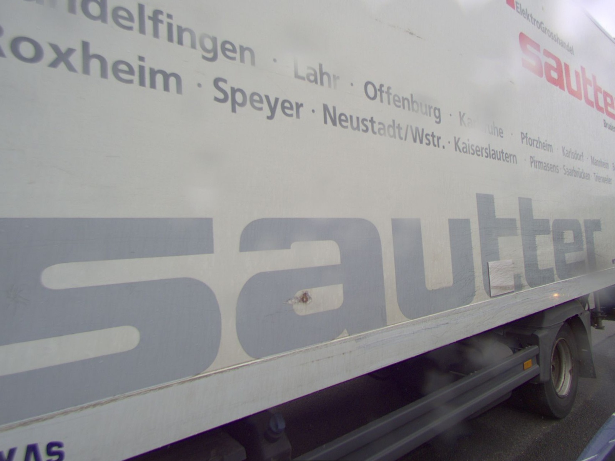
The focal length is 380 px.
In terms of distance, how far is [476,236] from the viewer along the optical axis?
6.88 ft

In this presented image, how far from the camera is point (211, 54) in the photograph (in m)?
1.21

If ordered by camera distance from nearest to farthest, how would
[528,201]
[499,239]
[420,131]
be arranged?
[420,131]
[499,239]
[528,201]

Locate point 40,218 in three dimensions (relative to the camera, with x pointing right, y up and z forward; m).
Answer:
(-0.75, 0.03, 1.10)

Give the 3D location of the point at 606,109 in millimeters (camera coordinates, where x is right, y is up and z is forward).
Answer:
(3124, 1215, 3870)

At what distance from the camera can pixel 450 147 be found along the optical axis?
5.68ft

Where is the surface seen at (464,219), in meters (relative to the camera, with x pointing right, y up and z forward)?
(0.75, 0.05, 1.79)

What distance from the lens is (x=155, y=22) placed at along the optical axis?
102 cm

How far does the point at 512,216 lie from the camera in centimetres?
244

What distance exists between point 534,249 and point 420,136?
139 centimetres

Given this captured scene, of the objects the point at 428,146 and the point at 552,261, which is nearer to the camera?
the point at 428,146

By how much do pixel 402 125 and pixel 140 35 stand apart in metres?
1.10

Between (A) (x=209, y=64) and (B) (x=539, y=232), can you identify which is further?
(B) (x=539, y=232)

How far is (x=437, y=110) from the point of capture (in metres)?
1.70

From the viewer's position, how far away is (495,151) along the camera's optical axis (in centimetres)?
230

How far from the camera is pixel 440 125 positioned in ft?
5.57

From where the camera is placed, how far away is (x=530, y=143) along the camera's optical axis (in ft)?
8.71

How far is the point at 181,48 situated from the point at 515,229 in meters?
2.21

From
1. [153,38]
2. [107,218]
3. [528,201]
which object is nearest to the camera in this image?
[153,38]

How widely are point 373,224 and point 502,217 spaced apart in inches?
38.4

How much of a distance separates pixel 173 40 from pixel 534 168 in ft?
8.31

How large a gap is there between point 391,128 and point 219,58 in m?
0.78

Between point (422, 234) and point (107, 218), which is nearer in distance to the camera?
point (107, 218)
